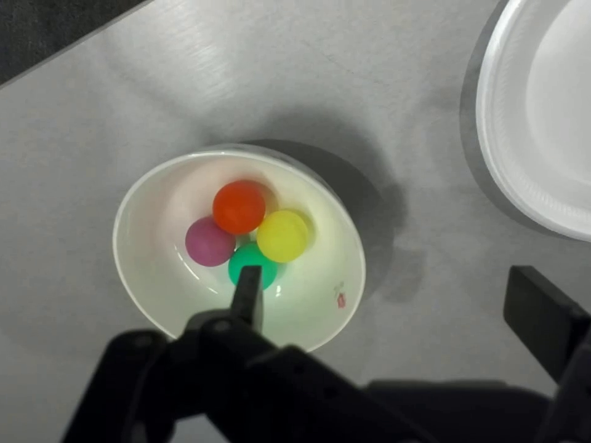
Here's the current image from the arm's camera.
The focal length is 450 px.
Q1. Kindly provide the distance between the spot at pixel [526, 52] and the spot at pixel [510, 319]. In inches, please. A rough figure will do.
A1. 8 in.

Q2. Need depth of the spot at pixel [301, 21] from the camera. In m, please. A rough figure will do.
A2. 0.30 m.

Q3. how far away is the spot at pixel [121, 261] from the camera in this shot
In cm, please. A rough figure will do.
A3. 33 cm.

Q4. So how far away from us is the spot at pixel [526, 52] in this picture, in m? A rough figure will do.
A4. 0.28 m.

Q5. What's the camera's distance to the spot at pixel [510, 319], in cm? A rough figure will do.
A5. 16 cm.

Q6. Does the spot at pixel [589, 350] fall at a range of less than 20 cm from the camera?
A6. Yes.

